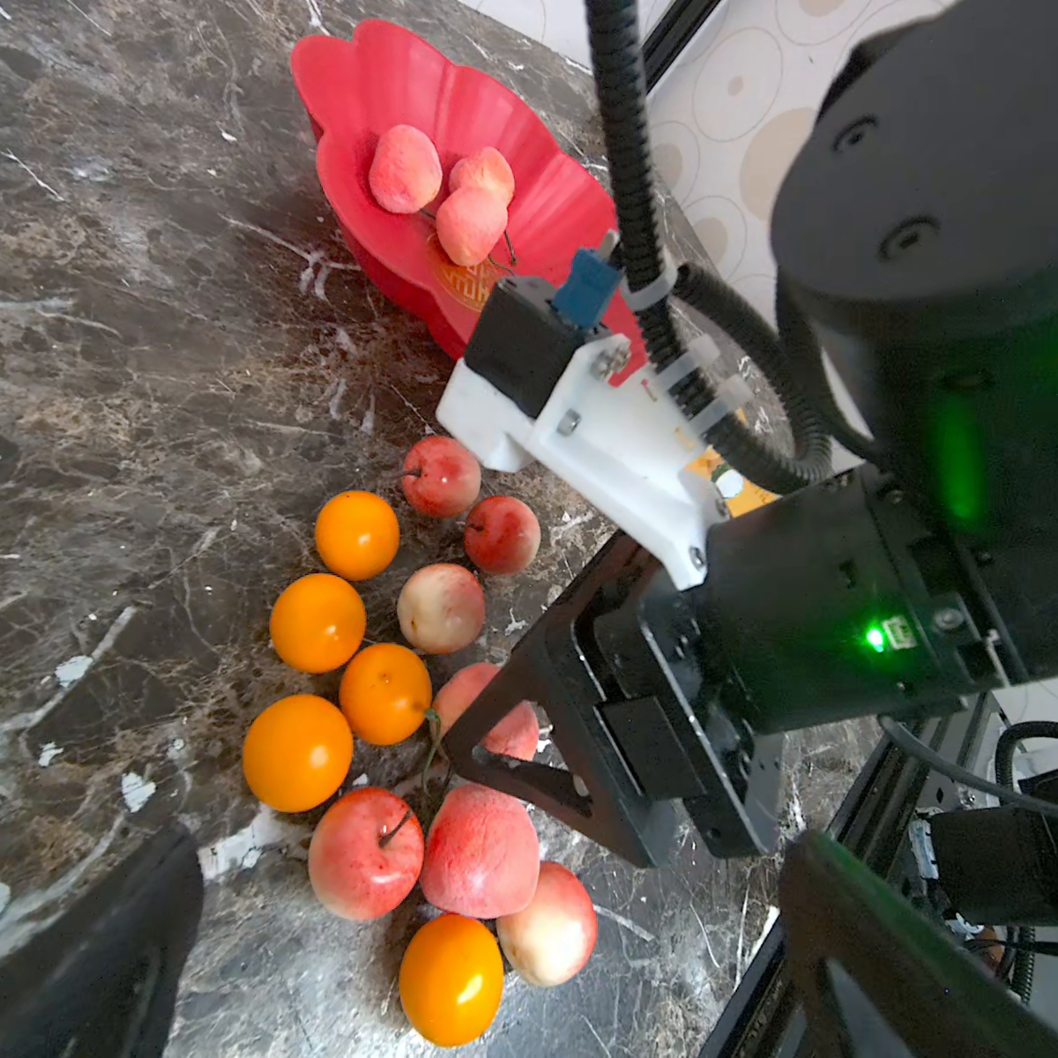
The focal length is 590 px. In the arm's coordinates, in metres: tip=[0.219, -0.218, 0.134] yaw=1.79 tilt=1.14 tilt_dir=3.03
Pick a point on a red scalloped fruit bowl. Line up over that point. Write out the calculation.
Red scalloped fruit bowl: at (375, 82)
Where the gripper would land: (255, 896)
Gap right in the image ≈ -0.023 m (as if seen from straight overhead; perspective puts the point's pixel right of the landing spot)
Gap up in the image ≈ 0.386 m
Image right, in the arm's axes = (cos(yaw), sin(yaw)) = (cos(1.79), sin(1.79)) = (-0.217, 0.976)
Image up, in the arm's axes = (-sin(yaw), cos(yaw)) = (-0.976, -0.217)
Move = gap right × image right + gap up × image up = -0.023 × (-0.217, 0.976) + 0.386 × (-0.976, -0.217) = (-0.372, -0.106) m
Target = tip + move = (0.219, -0.218) + (-0.372, -0.106) = (-0.153, -0.324) m
Length of the move = √((-0.372)² + (-0.106)²) = 0.387 m
Lined up to begin with (within 0.02 m)? 0.387 ≥ 0.02, so no
